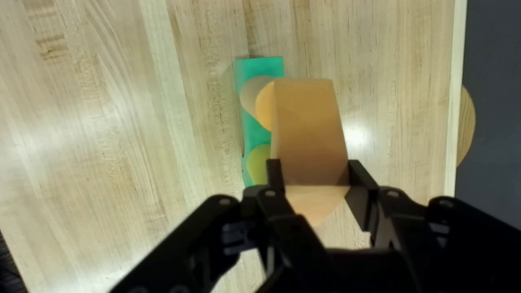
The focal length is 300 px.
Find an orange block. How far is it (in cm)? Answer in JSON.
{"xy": [310, 142], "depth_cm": 17.1}
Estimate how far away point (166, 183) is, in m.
0.365
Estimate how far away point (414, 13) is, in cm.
36.6
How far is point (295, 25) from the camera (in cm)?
34.2
